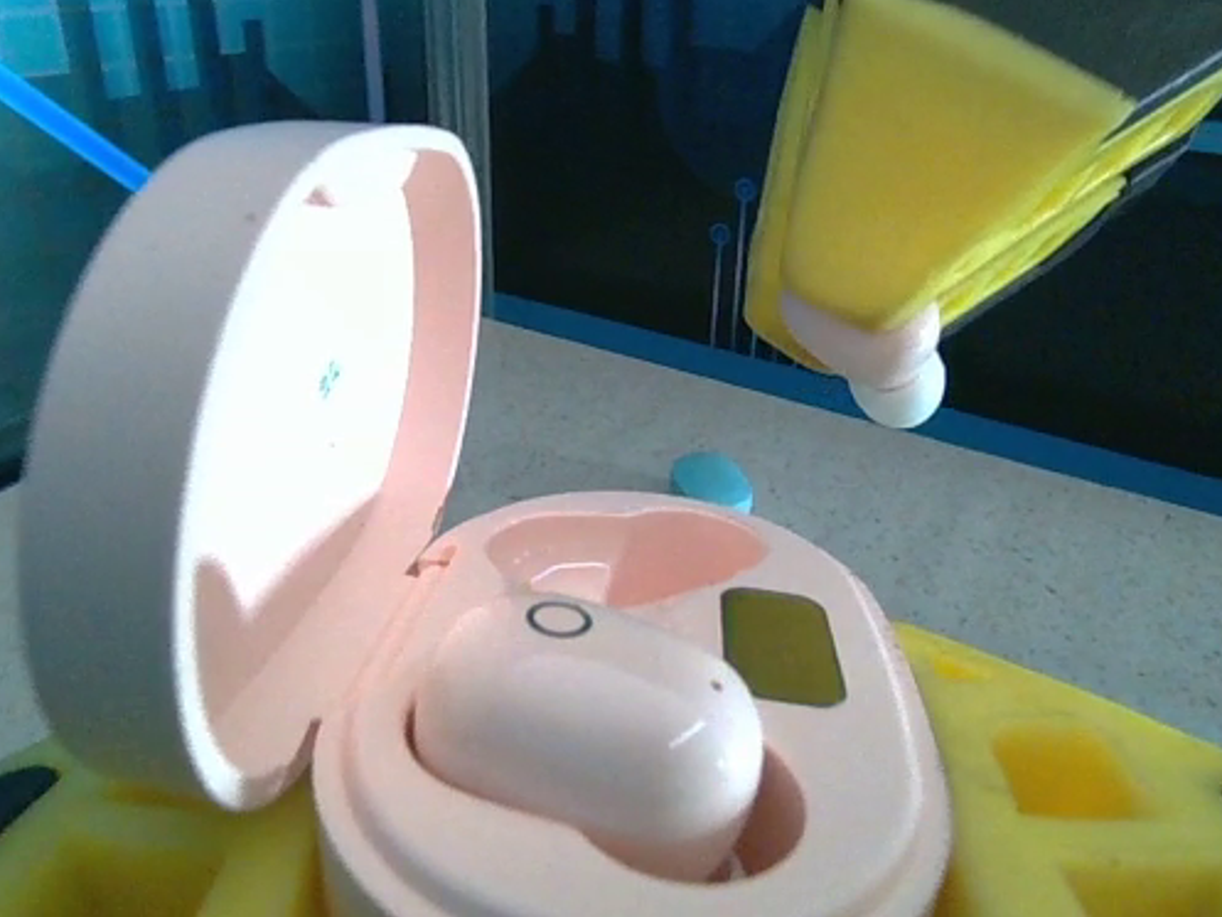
How long do you think the pale pink earbud at (x=566, y=711) is?
21 millimeters

Estimate the true distance between the charging case at (x=244, y=586) and the pale pink earbud at (x=566, y=711).
26 millimeters

